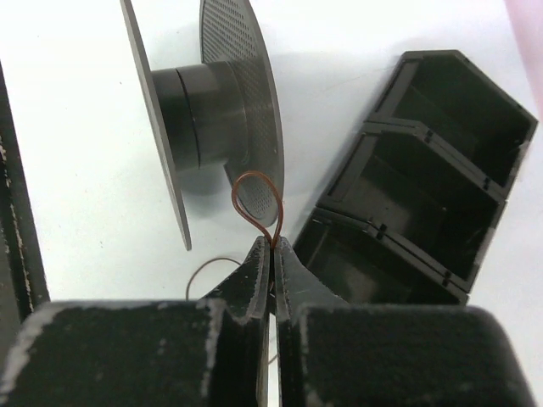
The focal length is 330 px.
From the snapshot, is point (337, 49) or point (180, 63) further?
point (337, 49)

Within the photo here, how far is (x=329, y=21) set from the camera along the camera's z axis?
43.3 cm

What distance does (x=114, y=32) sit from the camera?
35.5 cm

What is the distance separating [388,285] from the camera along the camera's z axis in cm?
40.7

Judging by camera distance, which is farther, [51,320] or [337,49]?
[337,49]

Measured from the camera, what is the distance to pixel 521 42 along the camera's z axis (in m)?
0.528

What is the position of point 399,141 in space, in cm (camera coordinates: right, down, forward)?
(14.0, -7.3, 37.3)

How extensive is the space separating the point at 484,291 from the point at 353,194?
0.770ft

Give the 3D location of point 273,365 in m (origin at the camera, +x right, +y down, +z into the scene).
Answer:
(0.000, 0.048, 0.100)

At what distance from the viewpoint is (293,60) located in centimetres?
41.1

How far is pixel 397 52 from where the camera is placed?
0.458 meters

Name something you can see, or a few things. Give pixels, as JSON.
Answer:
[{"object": "cable", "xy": [256, 197]}]

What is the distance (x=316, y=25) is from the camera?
0.427 meters

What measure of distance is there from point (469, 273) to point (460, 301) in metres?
0.033

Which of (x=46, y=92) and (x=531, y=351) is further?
(x=531, y=351)

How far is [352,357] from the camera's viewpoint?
31 mm

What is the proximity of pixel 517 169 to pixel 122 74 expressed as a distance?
1.518 ft

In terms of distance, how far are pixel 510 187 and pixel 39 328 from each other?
45.9 cm
